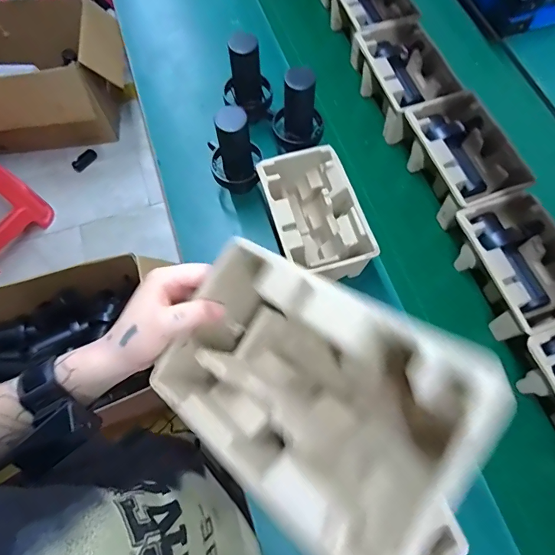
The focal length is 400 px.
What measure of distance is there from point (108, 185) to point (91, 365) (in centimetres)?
157.0

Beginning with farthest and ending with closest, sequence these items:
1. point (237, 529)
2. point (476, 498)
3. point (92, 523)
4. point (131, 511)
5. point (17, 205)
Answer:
point (17, 205) → point (476, 498) → point (237, 529) → point (131, 511) → point (92, 523)

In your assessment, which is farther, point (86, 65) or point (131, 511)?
point (86, 65)

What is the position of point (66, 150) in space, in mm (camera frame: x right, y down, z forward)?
(-908, -545, 1721)

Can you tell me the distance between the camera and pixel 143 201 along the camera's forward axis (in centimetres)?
165.1

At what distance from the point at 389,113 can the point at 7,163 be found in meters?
1.65

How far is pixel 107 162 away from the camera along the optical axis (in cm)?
174.2

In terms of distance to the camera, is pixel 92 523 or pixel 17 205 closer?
pixel 92 523

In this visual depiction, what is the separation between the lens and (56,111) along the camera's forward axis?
149.0 cm

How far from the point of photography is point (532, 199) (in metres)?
0.66

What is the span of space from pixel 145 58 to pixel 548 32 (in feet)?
3.24

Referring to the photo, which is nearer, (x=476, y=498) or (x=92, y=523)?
(x=92, y=523)

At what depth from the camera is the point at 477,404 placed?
215mm

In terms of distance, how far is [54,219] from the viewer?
1.64 meters

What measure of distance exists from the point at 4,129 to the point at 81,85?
1.206ft

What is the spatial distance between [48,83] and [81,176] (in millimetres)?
405

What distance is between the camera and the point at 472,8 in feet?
3.23

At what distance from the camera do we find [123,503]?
10.38 inches

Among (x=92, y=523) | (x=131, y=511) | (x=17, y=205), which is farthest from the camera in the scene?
(x=17, y=205)

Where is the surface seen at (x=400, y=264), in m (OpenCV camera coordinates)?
(0.251, -0.026, 0.817)

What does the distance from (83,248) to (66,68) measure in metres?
0.68

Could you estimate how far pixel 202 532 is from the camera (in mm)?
336

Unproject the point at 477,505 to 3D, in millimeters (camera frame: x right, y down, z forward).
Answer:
(325, 370, 649)
